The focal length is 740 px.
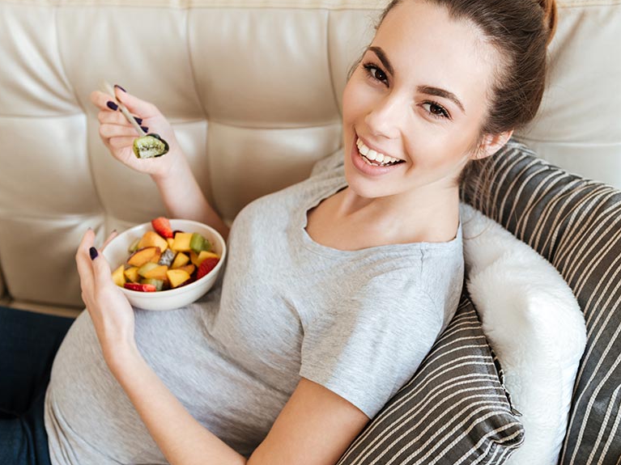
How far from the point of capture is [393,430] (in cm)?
84

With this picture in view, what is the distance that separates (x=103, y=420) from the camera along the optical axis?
112cm

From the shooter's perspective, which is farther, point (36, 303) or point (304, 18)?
point (36, 303)

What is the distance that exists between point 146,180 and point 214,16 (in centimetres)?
34

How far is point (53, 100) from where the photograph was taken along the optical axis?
1.40 meters

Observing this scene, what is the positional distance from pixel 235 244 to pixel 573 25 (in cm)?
58

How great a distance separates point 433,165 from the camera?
954mm

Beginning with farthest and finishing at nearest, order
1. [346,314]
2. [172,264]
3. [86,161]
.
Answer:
[86,161] > [172,264] > [346,314]

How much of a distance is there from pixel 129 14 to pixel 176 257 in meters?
0.45

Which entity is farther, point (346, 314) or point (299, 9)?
point (299, 9)

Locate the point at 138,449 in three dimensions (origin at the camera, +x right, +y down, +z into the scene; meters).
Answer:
(-0.26, 0.33, 1.10)

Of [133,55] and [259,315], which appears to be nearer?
[259,315]

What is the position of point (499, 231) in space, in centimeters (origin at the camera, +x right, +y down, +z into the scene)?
(26, 0, 104)

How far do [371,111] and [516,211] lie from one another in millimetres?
269

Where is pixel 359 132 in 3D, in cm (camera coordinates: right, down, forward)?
(6, -13, 96)

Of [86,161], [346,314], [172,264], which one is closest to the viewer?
[346,314]

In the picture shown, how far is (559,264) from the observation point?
964 mm

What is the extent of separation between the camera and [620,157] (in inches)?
43.0

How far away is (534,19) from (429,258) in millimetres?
331

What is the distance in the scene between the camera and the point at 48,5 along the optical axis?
1333mm

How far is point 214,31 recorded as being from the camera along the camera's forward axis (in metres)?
1.25

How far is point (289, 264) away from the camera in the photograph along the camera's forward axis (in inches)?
42.1

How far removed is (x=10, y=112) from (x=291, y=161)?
0.56m
